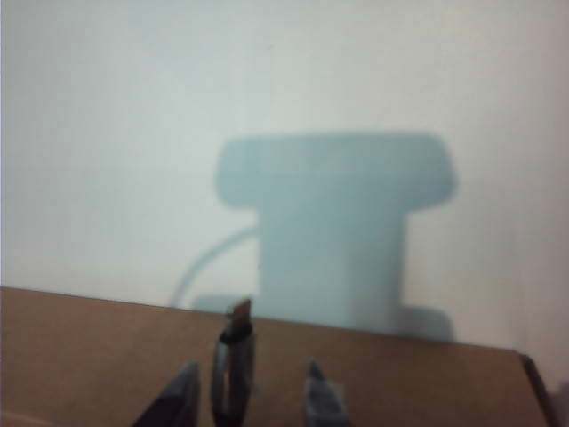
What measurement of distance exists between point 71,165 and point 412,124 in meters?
0.142

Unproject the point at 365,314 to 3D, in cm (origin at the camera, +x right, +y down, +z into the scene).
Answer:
(2.9, 3.9, 15.6)

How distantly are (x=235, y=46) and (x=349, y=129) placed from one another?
0.050 metres

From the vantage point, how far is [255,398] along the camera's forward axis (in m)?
0.123

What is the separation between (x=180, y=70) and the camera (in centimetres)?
15.1

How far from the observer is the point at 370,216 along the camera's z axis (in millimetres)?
146

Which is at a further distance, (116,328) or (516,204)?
(116,328)

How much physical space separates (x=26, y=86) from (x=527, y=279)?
210 mm

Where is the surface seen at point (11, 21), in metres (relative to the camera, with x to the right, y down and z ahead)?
(-0.116, -0.080, 0.166)

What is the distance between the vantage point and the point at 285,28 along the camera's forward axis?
13.7cm

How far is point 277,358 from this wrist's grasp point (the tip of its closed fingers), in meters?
0.049

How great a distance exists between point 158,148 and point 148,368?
83 millimetres

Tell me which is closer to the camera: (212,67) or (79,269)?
(212,67)

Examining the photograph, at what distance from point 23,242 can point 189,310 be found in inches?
3.57

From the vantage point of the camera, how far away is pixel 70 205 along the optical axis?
0.182 metres

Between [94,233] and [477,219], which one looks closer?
[477,219]

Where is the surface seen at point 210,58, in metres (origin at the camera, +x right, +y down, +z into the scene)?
(-0.030, -0.057, 0.147)

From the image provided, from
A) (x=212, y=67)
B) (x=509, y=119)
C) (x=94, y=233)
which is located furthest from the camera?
(x=94, y=233)

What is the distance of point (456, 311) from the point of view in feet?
0.480

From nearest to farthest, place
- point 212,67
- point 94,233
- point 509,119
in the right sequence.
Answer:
point 509,119
point 212,67
point 94,233

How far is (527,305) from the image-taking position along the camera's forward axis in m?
0.139

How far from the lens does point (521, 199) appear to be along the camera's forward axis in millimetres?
131

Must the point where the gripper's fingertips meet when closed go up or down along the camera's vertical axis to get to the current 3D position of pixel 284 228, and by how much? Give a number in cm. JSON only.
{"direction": "up", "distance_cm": 3.3}

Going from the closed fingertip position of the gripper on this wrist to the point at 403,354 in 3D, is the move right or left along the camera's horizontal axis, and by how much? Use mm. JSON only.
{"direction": "right", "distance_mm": 48}

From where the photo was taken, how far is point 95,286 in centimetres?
19.1

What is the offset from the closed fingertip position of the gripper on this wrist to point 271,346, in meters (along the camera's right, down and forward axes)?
(0.002, 0.011, 0.054)

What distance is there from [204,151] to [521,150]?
0.111 metres
